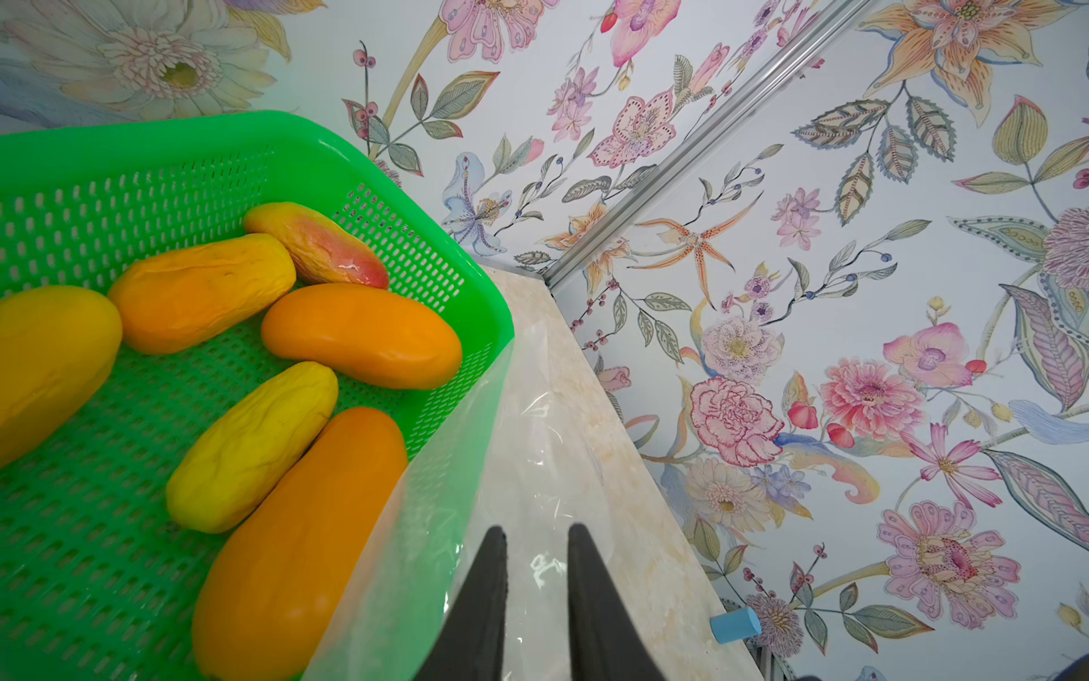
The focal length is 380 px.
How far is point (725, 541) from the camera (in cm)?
67.8
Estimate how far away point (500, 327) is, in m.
0.382
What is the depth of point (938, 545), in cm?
53.4
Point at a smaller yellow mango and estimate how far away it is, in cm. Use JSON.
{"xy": [258, 438], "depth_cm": 20.7}
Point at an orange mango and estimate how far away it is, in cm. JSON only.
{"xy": [330, 256], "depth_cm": 32.3}
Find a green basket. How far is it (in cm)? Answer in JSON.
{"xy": [115, 194], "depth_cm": 20.1}
